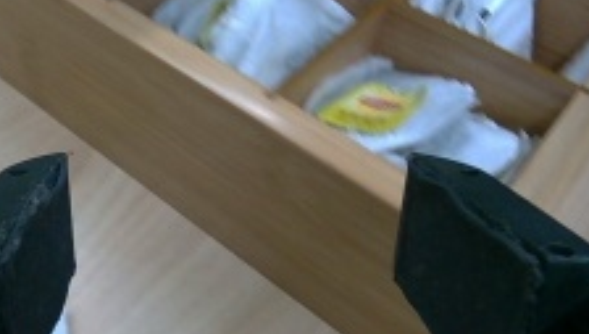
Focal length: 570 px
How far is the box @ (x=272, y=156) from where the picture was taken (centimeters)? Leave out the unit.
16.8
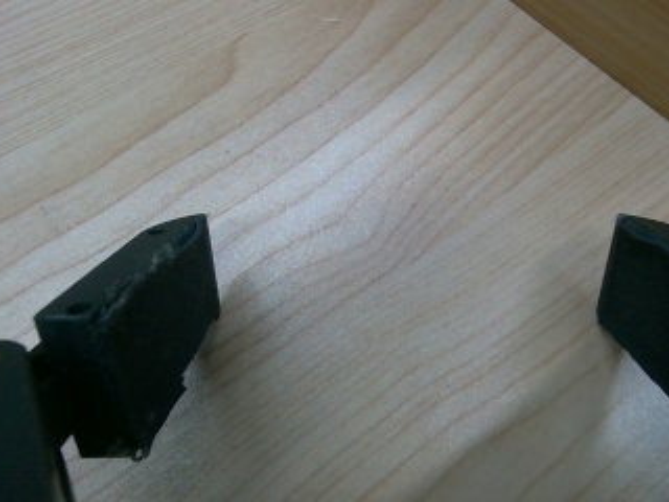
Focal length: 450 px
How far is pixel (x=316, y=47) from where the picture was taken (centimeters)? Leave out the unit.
12.8
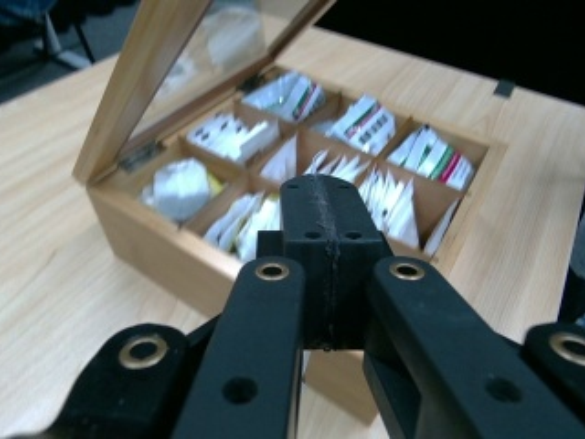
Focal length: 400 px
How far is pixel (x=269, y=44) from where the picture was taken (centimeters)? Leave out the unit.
36.2
